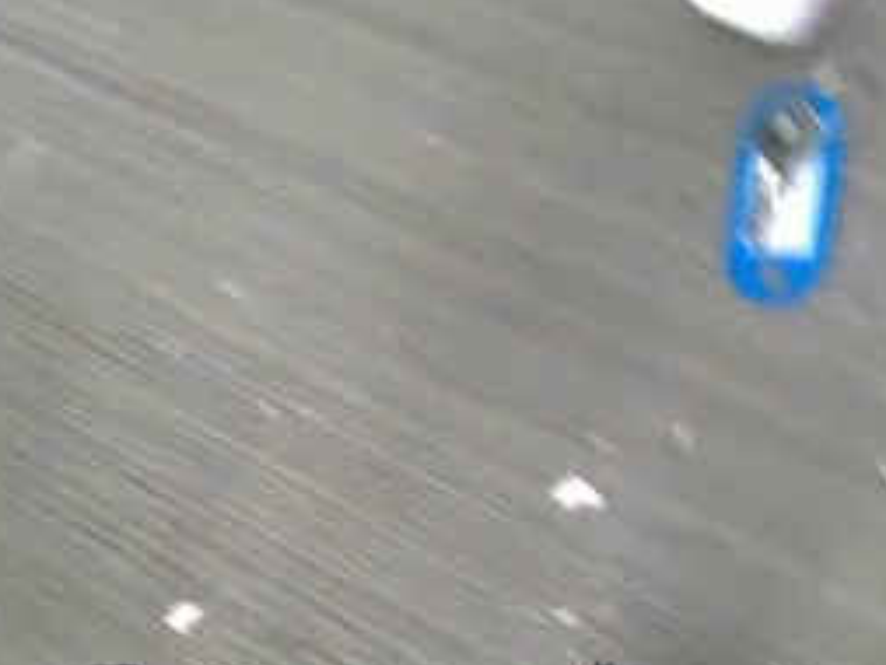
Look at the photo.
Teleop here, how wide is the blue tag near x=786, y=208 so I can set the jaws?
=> ~2.3 cm
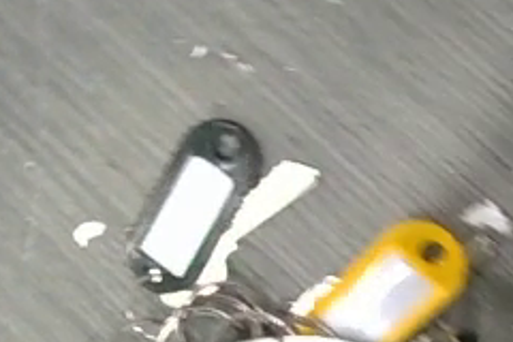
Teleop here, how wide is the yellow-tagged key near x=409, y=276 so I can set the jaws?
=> ~2.3 cm
